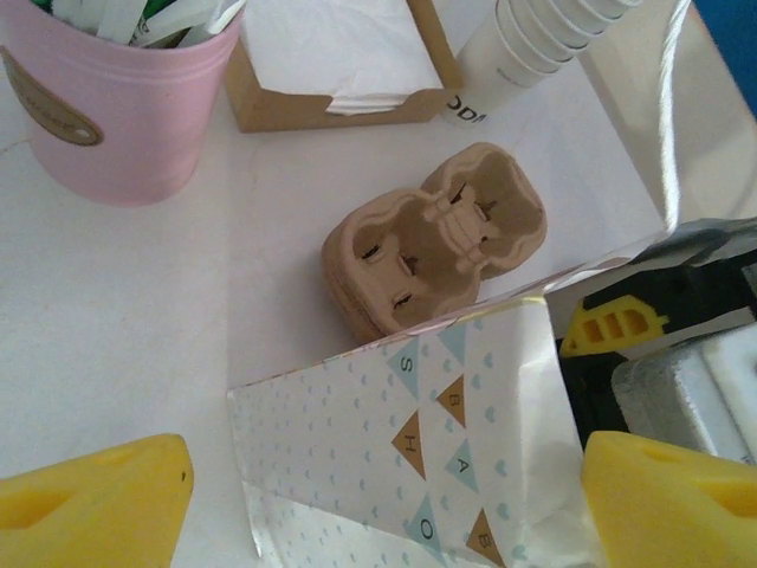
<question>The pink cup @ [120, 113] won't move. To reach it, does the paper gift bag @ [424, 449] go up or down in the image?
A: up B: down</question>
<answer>A: up</answer>
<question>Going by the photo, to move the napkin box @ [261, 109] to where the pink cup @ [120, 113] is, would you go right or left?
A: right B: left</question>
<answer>B: left</answer>
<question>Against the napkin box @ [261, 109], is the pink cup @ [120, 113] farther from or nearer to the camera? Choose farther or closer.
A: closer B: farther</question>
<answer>A: closer</answer>
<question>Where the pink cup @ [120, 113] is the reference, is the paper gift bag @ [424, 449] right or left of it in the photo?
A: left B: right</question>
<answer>B: right</answer>
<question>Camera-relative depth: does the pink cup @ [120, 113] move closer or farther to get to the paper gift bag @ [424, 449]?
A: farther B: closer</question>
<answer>B: closer</answer>
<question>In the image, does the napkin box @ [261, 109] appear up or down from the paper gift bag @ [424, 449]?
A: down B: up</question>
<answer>B: up</answer>
